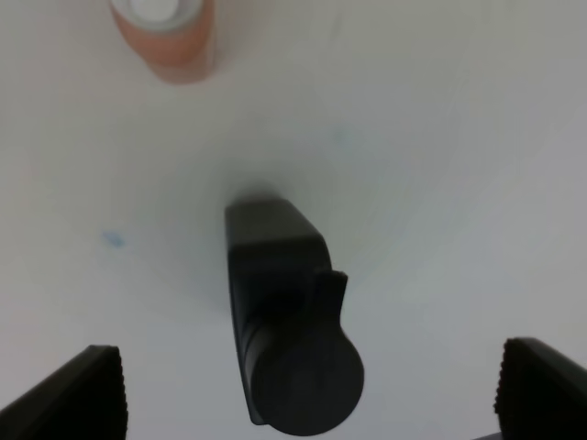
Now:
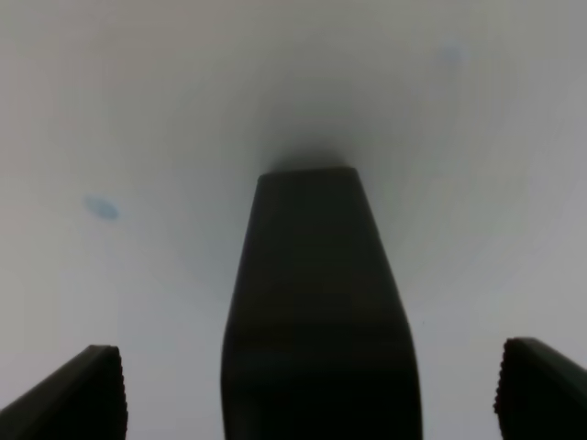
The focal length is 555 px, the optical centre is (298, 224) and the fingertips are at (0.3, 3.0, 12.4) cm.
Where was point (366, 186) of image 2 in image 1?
[298, 207]
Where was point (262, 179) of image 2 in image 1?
[227, 209]
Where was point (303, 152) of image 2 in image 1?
[252, 190]
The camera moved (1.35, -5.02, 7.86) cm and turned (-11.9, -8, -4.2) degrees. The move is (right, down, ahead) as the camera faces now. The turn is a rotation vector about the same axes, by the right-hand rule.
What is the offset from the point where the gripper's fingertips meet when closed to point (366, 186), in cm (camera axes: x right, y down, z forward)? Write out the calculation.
Same point in image 1: (298, 207)
Lens distortion: small
Corrected for the turn = (298, 207) rotated by (11.9, 8, 4.2) degrees = (383, 91)
Disparity in y = 91 − 186 = -95 px
Pixels from centre = 91 − 224 = -133 px
Depth = (focal length × move down − pixels from centre × move ahead) ÷ disparity = (555 × (-5.02) − (-133) × 7.86) ÷ (-95) = (-2786.1 − (-1045.38)) ÷ (-95) = -1740.72 ÷ (-95) = 18.3 cm
Right of the camera = (x − centre x) × depth ÷ focal length = (366 − 298) × 18.3 ÷ 555 = 2.2 cm
Down from the camera = (y − centre y) × depth ÷ focal length = (186 − 224) × 18.3 ÷ 555 = -1.3 cm
Offset = (right, down, depth) − fingertips = (2.2, -1.3, 18.3) − (0.3, 3.0, 12.4) = (1.9, -4.3, 5.9) cm
Between the fingers? no
